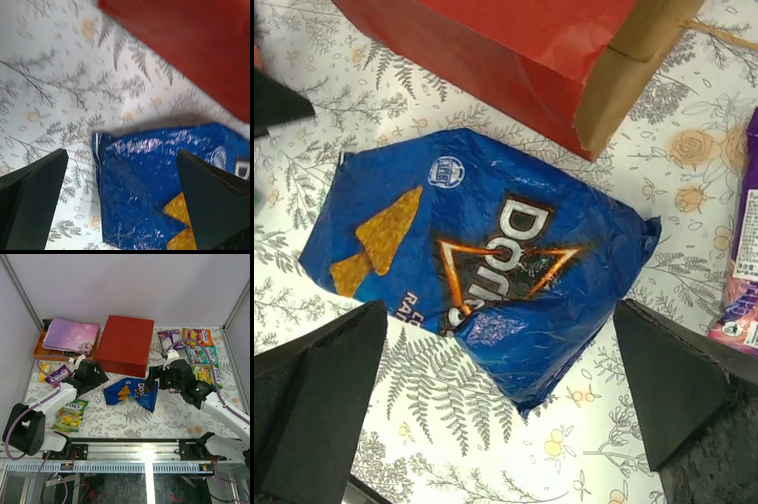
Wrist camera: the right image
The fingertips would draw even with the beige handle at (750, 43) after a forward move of 23 centimeters.
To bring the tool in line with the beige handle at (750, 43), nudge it right.
